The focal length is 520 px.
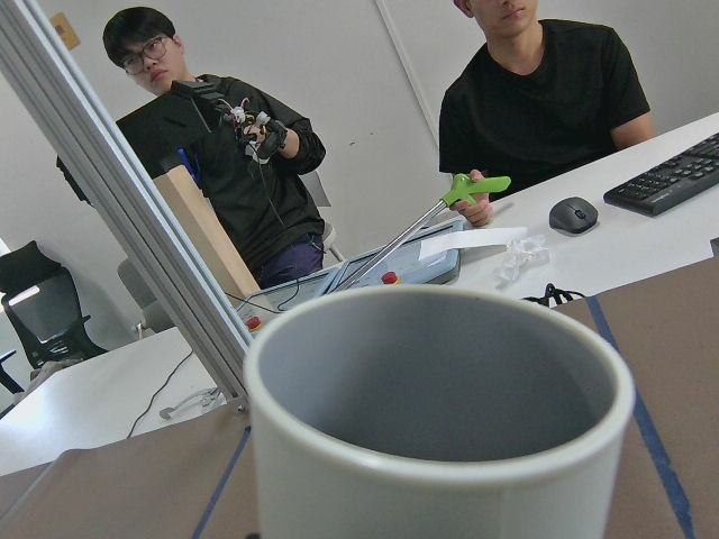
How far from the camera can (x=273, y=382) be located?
0.437 ft

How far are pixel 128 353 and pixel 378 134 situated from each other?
1.430 meters

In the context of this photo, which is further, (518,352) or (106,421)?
(106,421)

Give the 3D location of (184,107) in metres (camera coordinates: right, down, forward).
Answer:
(-0.388, -0.354, 1.143)

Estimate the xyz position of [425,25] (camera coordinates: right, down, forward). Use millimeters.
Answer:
(267, -1011, 2163)

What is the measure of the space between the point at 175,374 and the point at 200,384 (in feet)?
0.489

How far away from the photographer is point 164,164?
1.208 metres

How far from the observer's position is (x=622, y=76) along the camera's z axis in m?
1.154

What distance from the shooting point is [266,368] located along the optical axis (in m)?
0.130

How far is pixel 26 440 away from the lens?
1236 mm

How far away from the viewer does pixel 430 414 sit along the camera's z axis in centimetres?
15.9

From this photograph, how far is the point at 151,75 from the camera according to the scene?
1486 millimetres

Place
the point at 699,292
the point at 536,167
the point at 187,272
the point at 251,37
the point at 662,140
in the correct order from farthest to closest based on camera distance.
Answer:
1. the point at 251,37
2. the point at 536,167
3. the point at 662,140
4. the point at 187,272
5. the point at 699,292

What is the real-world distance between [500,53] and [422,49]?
105.2cm

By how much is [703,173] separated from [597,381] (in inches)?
34.28

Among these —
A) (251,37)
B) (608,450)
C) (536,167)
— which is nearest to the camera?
(608,450)

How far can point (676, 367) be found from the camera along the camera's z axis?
1.315ft

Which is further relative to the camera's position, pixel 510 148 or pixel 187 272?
pixel 510 148

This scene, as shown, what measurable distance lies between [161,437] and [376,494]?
0.687m

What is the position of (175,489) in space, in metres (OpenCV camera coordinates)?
(-0.203, 0.243, 0.570)

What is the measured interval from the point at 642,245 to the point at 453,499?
78.1cm

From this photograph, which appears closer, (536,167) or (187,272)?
(187,272)

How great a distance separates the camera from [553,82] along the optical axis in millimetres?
1201
